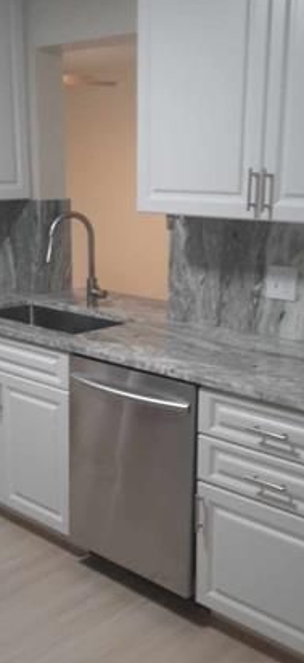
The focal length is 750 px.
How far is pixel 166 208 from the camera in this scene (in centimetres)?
261

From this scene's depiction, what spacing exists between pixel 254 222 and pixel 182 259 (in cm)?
38

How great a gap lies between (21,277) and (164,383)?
1590mm

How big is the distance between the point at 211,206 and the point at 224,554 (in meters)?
1.11

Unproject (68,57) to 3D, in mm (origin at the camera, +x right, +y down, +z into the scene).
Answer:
(-559, -1825, 5068)

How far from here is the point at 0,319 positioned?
3.02 metres

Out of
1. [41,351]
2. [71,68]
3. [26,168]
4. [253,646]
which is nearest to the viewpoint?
[253,646]

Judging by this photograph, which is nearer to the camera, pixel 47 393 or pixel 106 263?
pixel 47 393

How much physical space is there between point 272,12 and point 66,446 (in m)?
1.57

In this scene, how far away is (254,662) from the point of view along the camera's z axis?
7.34 feet

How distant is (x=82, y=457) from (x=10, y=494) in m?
0.53

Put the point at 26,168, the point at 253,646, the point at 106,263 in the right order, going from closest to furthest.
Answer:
the point at 253,646
the point at 26,168
the point at 106,263

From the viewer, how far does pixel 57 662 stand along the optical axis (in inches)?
87.9

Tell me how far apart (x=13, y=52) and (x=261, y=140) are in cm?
154

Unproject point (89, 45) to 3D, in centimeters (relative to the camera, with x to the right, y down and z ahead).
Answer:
(-27, -122, 325)

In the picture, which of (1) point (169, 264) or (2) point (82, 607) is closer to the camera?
(2) point (82, 607)

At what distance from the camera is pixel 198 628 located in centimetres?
241

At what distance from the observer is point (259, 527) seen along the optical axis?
85.4 inches

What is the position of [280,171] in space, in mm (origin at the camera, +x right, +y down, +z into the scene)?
(388, -481, 2281)

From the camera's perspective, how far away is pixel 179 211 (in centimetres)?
257

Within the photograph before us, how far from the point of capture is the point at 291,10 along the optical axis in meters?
2.19

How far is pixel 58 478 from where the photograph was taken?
9.08ft

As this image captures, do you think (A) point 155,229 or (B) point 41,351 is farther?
(A) point 155,229
